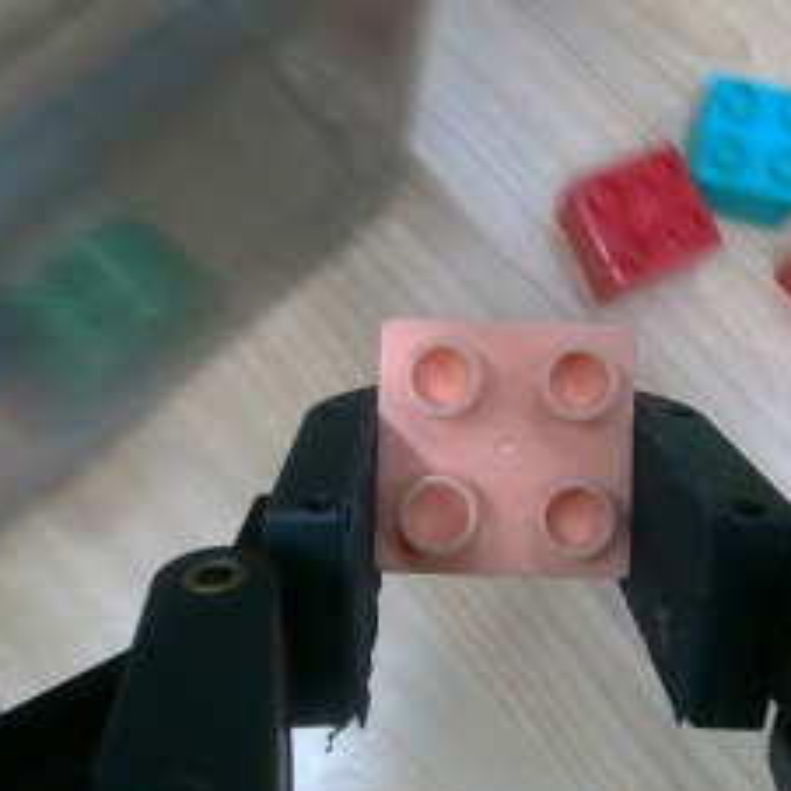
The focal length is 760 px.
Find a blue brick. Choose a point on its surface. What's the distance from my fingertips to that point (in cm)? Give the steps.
Where the fingertips would meet: at (482, 463), depth ≈ 11.2 cm
Blue brick: at (761, 127), depth ≈ 20.3 cm
Ahead = object depth - fingertip depth = 20.3 - 11.2 = 9.1 cm
Right of the fingertips ≈ 8.2 cm
Down from the fingertips ≈ -8.5 cm
Straight-line distance = √(ahead² + right² + down²) = √(9.1² + 8.2² + (-8.5)²) = 14.9 cm
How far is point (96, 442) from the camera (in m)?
0.207
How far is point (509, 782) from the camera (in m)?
0.195
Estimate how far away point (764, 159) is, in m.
0.202
